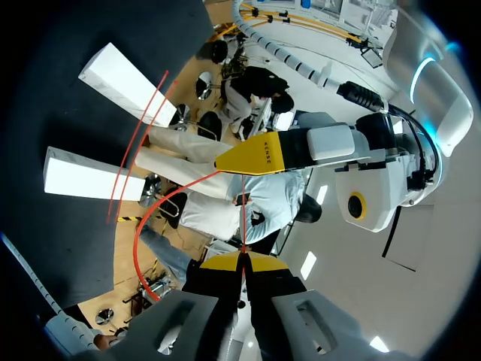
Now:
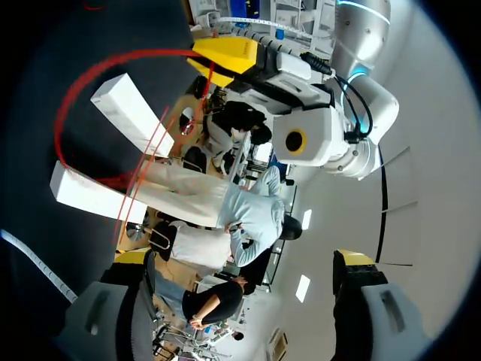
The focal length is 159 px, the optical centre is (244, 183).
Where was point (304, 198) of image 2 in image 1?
[321, 173]
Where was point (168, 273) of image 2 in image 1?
[178, 238]
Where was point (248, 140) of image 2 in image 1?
[268, 107]
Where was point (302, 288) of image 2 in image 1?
[307, 265]
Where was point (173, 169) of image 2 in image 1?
[185, 136]
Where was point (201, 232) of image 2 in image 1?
[211, 201]
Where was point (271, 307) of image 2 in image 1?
hidden
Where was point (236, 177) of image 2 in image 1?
hidden
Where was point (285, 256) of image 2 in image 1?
[296, 229]
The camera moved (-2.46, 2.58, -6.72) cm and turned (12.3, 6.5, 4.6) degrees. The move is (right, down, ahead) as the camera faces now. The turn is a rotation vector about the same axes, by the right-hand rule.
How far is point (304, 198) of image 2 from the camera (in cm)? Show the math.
Match in image 1: (321, 173)
Lens distortion: too large to triangulate
Depth ≈ 536.9 cm
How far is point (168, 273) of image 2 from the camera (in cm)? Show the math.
Match in image 1: (178, 238)
Lens distortion: too large to triangulate
Depth ≈ 217.2 cm
